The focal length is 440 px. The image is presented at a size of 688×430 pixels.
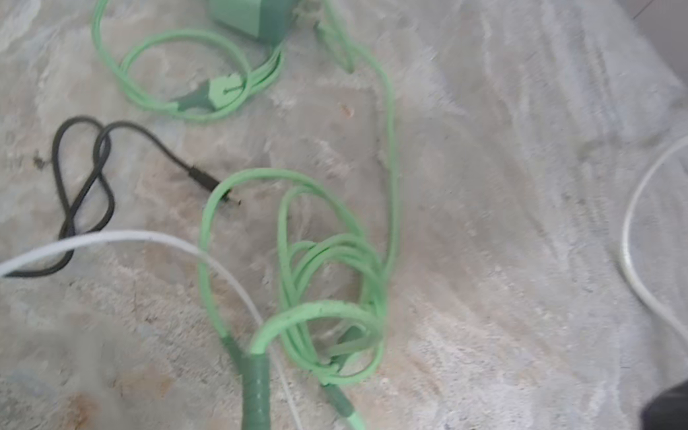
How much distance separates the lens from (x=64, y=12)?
0.254 meters

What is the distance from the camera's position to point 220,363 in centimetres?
19.3

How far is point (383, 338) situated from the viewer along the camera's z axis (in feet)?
0.753

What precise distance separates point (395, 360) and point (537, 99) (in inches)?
9.53

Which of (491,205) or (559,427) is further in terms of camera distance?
(491,205)

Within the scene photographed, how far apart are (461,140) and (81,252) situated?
0.247 meters

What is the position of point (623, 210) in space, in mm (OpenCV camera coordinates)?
(200, 2, 355)

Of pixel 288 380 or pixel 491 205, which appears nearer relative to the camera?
pixel 288 380

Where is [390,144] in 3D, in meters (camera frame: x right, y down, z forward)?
(0.027, -0.038, 0.299)

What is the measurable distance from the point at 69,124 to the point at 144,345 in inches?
4.46

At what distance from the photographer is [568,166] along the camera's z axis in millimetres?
356

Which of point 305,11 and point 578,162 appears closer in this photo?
point 305,11

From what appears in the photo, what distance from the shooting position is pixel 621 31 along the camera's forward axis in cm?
47.1

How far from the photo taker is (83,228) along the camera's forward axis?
0.656 feet

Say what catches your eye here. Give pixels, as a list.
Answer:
- black cable (84, 185)

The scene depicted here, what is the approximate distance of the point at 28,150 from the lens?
0.208 m

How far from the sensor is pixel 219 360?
0.194m

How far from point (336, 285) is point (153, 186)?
0.107 metres
